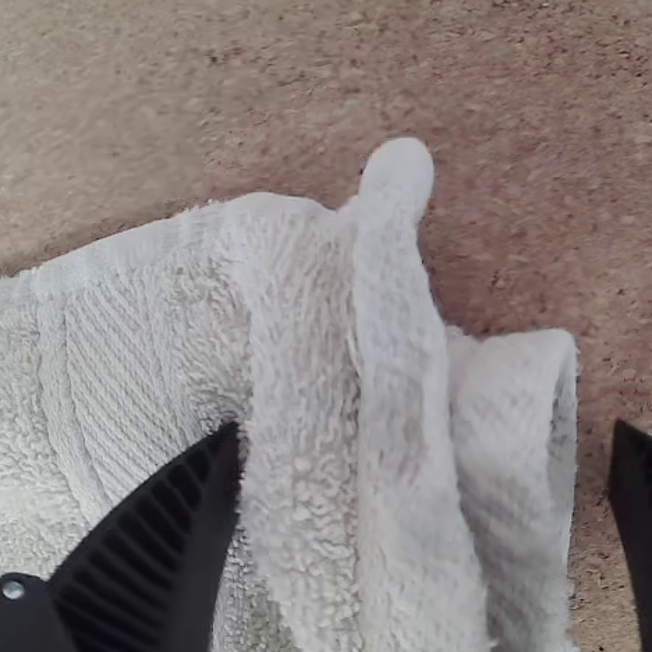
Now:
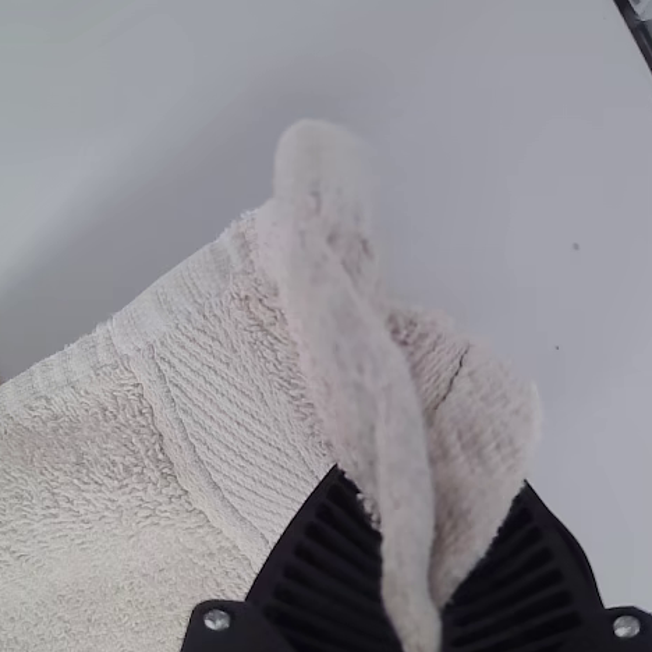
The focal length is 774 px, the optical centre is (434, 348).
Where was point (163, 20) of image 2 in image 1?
out of view
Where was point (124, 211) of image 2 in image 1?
out of view
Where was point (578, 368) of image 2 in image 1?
out of view
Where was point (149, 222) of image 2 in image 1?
out of view
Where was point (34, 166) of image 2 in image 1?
out of view
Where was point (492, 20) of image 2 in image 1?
out of view
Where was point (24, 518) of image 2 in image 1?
out of view
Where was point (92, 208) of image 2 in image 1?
out of view
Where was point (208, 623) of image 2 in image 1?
on the gripper
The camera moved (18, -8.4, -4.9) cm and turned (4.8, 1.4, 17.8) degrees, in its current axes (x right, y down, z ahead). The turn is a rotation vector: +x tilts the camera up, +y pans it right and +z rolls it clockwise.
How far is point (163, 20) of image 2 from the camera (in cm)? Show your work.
Same point in image 1: out of view, so can't triangulate
Depth by eye ≈ 16.6 cm
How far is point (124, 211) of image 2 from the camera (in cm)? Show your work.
Same point in image 1: out of view, so can't triangulate
Depth by eye ≈ 16.8 cm
